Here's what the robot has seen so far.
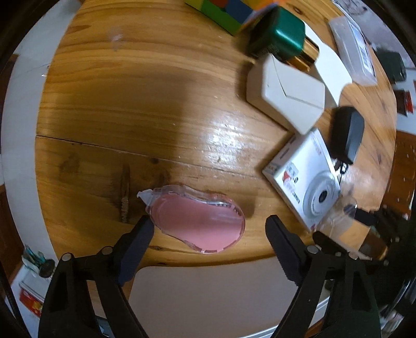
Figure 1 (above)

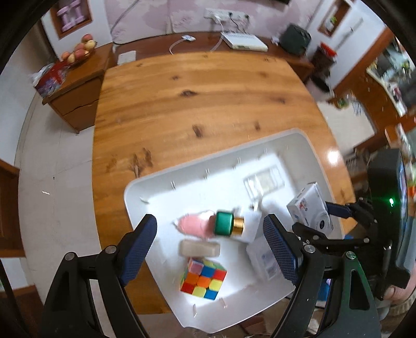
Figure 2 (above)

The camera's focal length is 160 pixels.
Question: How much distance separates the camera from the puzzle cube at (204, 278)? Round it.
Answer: 0.19 metres

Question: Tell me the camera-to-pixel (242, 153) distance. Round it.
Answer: 0.24 metres

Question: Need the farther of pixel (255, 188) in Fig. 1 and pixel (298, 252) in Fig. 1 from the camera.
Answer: pixel (255, 188) in Fig. 1

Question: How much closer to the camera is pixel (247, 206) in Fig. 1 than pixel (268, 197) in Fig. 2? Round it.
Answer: 0.16 metres

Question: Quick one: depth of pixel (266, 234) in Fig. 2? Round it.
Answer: 0.11 metres

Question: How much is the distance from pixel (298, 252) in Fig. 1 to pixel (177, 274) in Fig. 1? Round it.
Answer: 0.11 metres

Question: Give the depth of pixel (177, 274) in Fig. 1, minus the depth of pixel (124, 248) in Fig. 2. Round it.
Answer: 0.05 metres

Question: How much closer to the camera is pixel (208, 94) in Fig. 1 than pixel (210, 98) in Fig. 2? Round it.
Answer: 0.25 metres

